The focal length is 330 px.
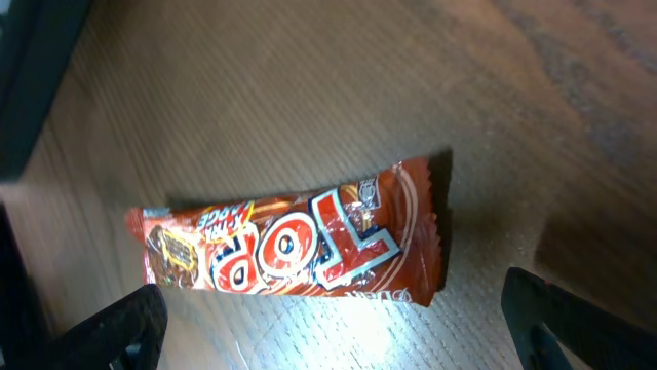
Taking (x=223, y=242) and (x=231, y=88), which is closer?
(x=223, y=242)

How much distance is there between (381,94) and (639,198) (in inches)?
3.50

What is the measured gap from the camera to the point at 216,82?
18.6 centimetres

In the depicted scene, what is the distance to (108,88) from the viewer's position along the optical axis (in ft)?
0.81

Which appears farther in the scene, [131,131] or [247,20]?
[131,131]

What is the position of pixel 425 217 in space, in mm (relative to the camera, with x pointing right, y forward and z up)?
(33, 110, -11)

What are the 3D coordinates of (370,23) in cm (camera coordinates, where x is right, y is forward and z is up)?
(1.9, 13.9, 6.7)

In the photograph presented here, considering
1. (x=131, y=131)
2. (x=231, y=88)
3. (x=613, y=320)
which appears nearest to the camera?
(x=613, y=320)

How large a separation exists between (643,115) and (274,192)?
137 mm

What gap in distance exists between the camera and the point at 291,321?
0.516 ft

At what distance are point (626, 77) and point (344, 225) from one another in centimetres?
9.6

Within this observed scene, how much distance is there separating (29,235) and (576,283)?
0.42 metres

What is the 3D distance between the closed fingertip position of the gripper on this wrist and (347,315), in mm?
53

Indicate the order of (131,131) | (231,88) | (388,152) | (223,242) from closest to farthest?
(388,152), (223,242), (231,88), (131,131)

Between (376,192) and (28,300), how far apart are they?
375 millimetres

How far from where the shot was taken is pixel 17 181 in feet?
1.10

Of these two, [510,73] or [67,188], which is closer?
[510,73]

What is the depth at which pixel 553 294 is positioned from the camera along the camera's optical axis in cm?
7.6

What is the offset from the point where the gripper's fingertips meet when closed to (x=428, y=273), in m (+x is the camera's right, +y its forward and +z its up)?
(0.035, 0.017, 0.005)

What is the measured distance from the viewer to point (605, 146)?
0.325 feet

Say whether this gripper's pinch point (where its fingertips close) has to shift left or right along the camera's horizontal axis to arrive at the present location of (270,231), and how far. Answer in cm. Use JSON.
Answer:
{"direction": "left", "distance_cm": 2.3}

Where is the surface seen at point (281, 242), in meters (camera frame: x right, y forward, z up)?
(-0.018, 0.135, -0.024)

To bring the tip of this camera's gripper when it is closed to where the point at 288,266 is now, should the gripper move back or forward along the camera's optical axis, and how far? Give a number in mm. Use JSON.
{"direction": "forward", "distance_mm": 38}

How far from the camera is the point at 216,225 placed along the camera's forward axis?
6.24 inches

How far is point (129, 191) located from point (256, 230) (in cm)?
13.6

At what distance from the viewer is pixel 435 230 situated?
0.370 feet

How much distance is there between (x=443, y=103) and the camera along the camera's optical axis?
0.12 metres
